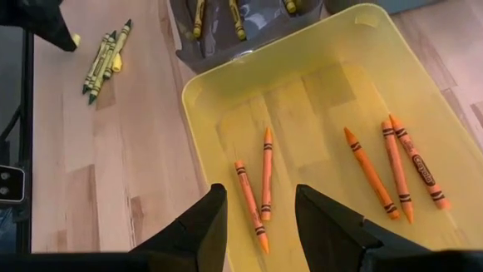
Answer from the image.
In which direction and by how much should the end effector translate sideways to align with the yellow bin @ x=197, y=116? Left: 52 millimeters
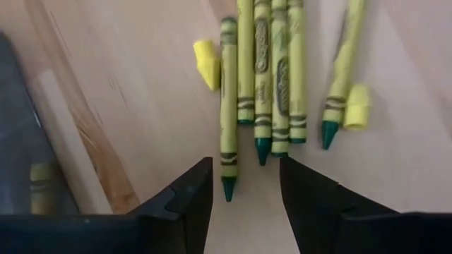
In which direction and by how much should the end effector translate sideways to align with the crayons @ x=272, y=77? Right: 13 millimeters
